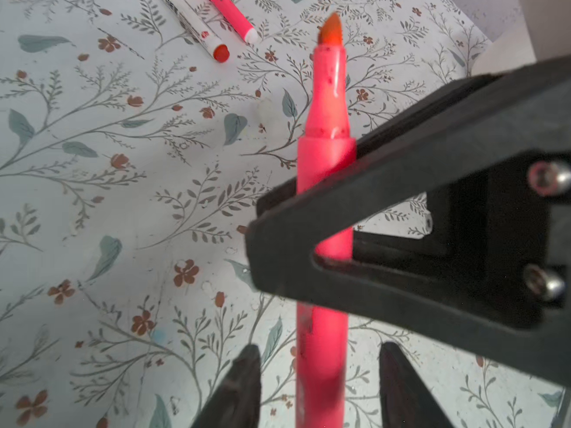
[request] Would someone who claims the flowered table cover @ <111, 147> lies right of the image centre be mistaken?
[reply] yes
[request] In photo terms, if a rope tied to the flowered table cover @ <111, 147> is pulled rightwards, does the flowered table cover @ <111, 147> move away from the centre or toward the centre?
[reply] toward the centre
